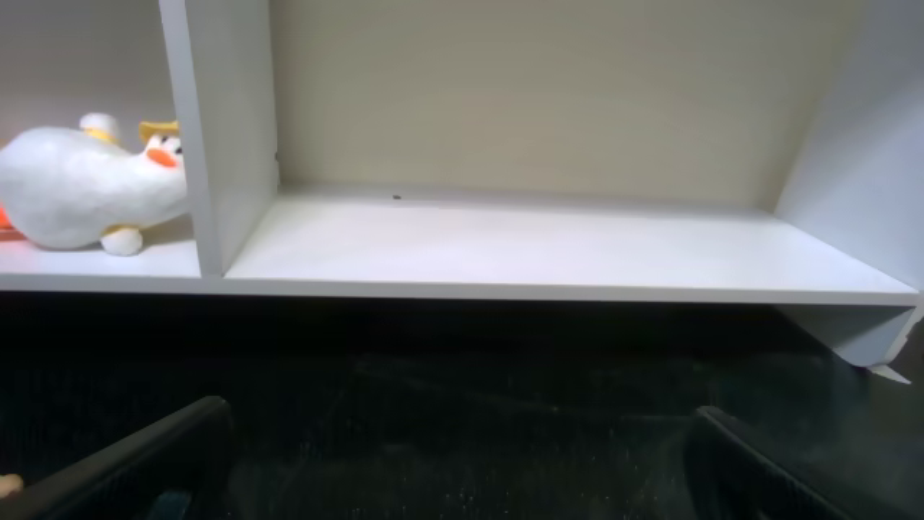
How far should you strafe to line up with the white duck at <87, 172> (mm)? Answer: 231 millimetres to the left
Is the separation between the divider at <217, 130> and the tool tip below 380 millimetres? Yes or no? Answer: yes
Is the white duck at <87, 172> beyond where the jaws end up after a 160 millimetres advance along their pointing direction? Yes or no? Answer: yes
